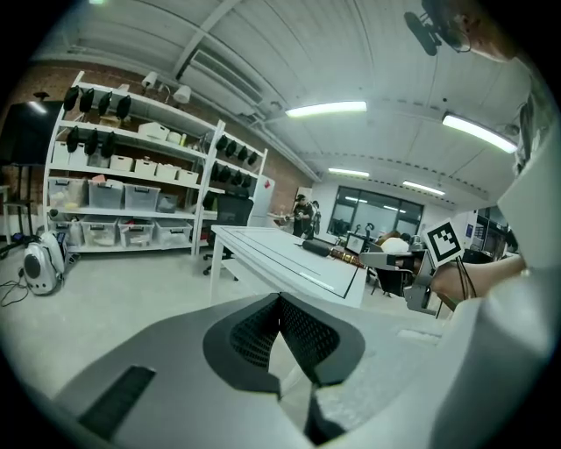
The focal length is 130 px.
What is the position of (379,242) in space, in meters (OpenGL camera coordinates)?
(1.978, -0.331, -2.220)

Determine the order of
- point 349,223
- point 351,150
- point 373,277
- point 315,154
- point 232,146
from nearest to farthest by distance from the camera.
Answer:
1. point 232,146
2. point 373,277
3. point 351,150
4. point 315,154
5. point 349,223

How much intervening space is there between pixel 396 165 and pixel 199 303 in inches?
182.93

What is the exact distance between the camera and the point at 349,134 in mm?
2383

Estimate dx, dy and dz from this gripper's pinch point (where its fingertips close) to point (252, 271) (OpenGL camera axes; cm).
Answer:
(-17.0, -22.0, -64.7)

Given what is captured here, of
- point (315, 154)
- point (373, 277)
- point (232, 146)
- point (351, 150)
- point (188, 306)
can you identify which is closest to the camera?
point (188, 306)

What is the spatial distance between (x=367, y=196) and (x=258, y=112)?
4.90m

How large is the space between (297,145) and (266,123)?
4.686 feet

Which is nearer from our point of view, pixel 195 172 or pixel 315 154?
pixel 195 172

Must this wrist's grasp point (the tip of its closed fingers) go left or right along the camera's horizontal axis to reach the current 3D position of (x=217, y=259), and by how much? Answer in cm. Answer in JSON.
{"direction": "left", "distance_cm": 38.7}

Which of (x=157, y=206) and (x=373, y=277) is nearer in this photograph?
(x=157, y=206)

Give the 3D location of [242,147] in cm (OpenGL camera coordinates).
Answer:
(-61.8, 131.1, -199.3)

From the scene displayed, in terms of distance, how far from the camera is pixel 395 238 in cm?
188.2

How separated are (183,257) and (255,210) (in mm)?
1567

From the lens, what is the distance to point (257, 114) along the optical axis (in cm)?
219.6

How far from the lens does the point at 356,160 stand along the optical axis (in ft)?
10.37

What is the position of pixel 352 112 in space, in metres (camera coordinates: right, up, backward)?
(1.282, 1.972, -1.706)

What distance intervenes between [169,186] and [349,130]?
3569mm

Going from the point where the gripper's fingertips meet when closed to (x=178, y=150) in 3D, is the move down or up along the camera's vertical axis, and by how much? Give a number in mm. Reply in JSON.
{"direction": "up", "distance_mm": 1033}

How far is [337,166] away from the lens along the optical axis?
4290 mm

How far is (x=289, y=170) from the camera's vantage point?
427.3cm

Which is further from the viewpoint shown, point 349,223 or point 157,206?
point 349,223

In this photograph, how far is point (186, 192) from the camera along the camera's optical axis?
6.569 ft

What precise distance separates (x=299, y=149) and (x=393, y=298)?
4535mm

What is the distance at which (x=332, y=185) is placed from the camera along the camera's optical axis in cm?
539.9

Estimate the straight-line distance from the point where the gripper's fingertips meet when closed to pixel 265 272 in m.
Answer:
0.40

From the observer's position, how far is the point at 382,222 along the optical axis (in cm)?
436.6
